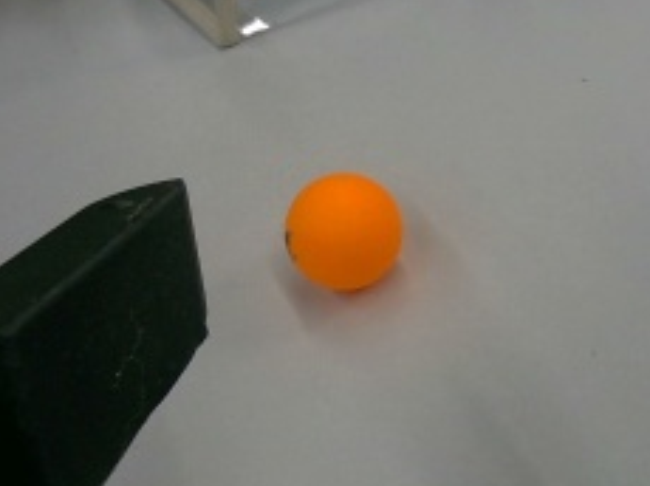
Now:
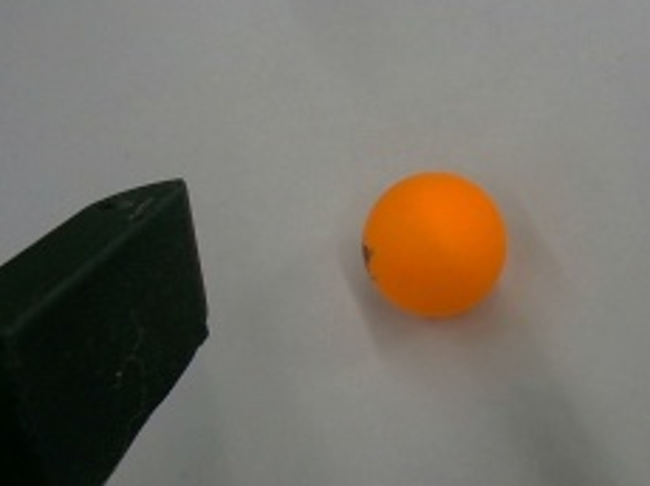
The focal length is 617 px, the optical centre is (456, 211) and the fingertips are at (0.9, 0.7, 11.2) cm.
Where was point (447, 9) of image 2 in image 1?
[356, 86]
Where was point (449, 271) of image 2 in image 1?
[355, 240]
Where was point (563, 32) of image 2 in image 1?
[449, 91]
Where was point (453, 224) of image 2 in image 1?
[359, 208]
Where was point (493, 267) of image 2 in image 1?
[393, 243]
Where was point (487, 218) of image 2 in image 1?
[387, 206]
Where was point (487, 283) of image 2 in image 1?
[389, 257]
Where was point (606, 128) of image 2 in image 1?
[488, 152]
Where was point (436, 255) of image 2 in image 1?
[343, 227]
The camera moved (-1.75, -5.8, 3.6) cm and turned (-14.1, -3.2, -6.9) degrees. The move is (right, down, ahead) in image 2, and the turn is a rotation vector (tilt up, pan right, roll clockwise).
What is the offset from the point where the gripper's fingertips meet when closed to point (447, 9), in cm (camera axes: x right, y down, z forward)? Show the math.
In image 1: (356, 86)
Lens distortion: small
Without the rotation = (356, 86) rotated by (14.1, 3.2, 6.9) degrees = (411, -92)
Disparity in y = -92 - 9 = -101 px
Pixels from centre = -92 - 211 = -303 px
Depth = (focal length · move down - pixels from centre · move ahead) / disparity = (617 · (-5.8) - (-303) · 3.6) / (-101) = (-3578.6 - (-1090.8)) / (-101) = -2487.8 / (-101) = 24.6 cm
Right of the camera = (x - centre x) · depth / focal length = (447 - 456) · 24.6 / 617 = -0.4 cm
Down from the camera = (y - centre y) · depth / focal length = (9 - 211) · 24.6 / 617 = -8.1 cm
Offset = (right, down, depth) - fingertips = (-0.4, -8.1, 24.6) - (0.9, 0.7, 11.2) = (-1.3, -8.8, 13.4) cm
Between the fingers? no
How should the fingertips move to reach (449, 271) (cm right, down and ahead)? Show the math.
In image 1: (355, 240)
Lens distortion: small
Without the rotation = (355, 240) rotated by (14.1, 3.2, 6.9) degrees = (395, 77)
Disparity in y = 77 - 271 = -194 px
Pixels from centre = 77 - 211 = -134 px
Depth = (focal length · move down - pixels from centre · move ahead) / disparity = (617 · (-5.8) - (-134) · 3.6) / (-194) = (-3578.6 - (-482.4)) / (-194) = -3096.2 / (-194) = 16.0 cm
Right of the camera = (x - centre x) · depth / focal length = (449 - 456) · 16.0 / 617 = -0.2 cm
Down from the camera = (y - centre y) · depth / focal length = (271 - 211) · 16.0 / 617 = 1.6 cm
Offset = (right, down, depth) - fingertips = (-0.2, 1.6, 16.0) - (0.9, 0.7, 11.2) = (-1.1, 0.9, 4.8) cm
Between the fingers? no
